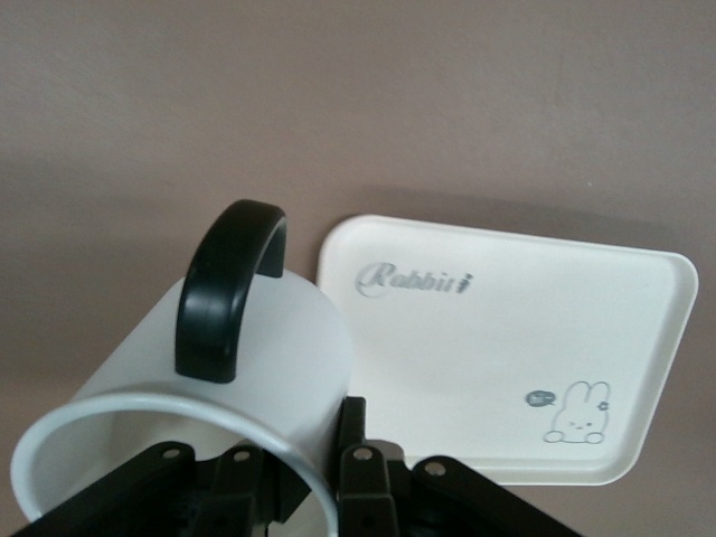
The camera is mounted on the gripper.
What's the camera depth reading for point <643, 427>? Measure in cm. Leave out the unit. Answer: 39.1
depth of point <648, 429>
Measure in cm. Leave out the unit. Answer: 39.6
Under 43 centimetres from the camera, point <177, 436>? Answer: yes
Give the depth of point <94, 223> relative to the camera. Measure in cm. Leave out the unit. Answer: 28.5
ok so point <448, 194> and point <41, 461>, which one is further away from the camera in this shot Answer: point <448, 194>
